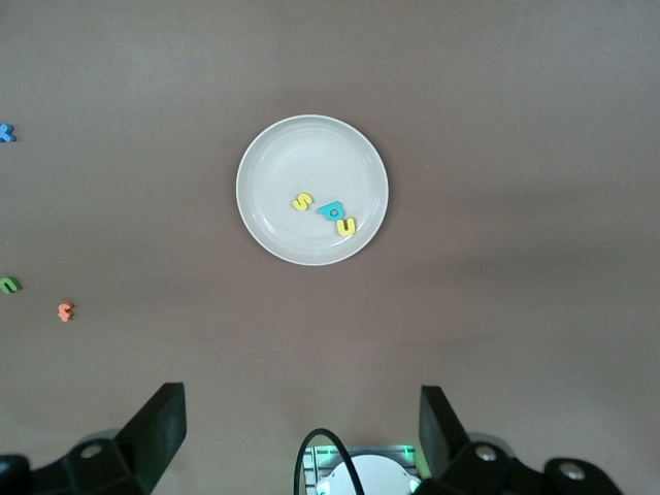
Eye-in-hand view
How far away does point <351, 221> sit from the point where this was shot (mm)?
547
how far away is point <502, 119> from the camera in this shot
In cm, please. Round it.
50
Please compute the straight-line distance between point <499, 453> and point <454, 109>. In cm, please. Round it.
47
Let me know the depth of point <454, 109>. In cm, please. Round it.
50
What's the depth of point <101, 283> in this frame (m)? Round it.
0.60
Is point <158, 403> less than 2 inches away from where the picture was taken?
No
